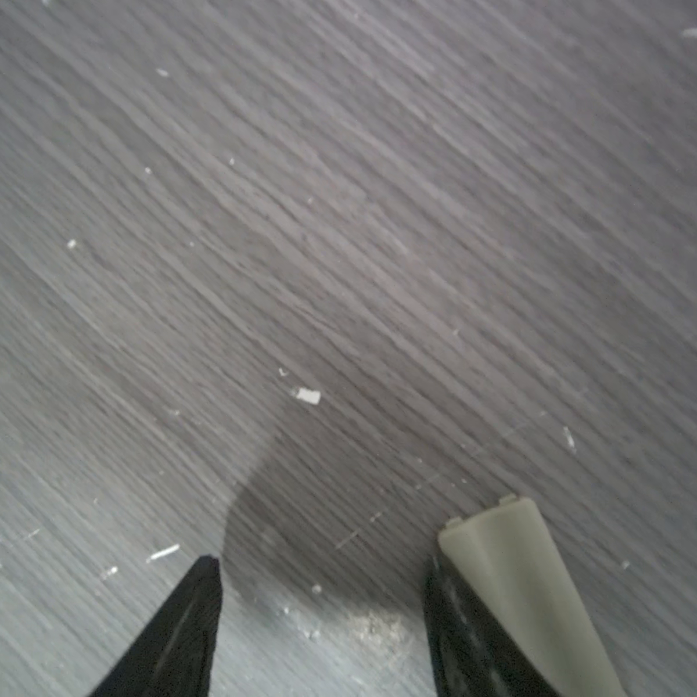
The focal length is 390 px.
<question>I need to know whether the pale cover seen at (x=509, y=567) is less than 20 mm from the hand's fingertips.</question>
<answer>No.</answer>
